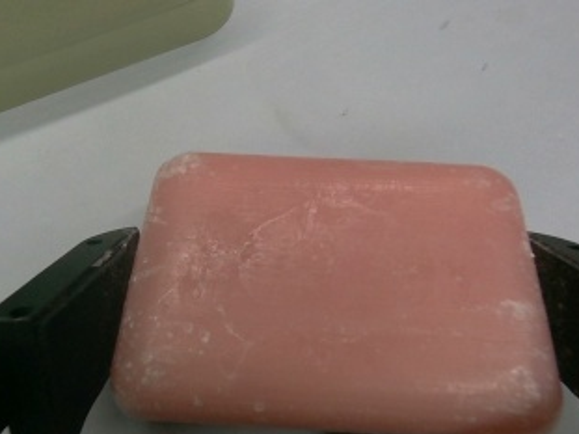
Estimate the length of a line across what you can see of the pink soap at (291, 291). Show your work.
Physical size ≈ 7.2 cm
Edges: (132, 282), (543, 307)
Size in the image = √((543 − 132)² + (307 − 282)²) = 412 px
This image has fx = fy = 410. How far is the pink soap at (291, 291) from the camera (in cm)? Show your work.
Depth = focal length × physical size ÷ size in the image = 410 × 7.2 ÷ 412 = 7.2 cm
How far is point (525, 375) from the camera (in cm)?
6.3
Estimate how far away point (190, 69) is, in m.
0.132
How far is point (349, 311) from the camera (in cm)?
6.7
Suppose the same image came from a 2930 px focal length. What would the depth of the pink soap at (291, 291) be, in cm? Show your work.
Depth = focal length × physical size ÷ size in the image = 2930 × 7.2 ÷ 412 = 51.2 cm
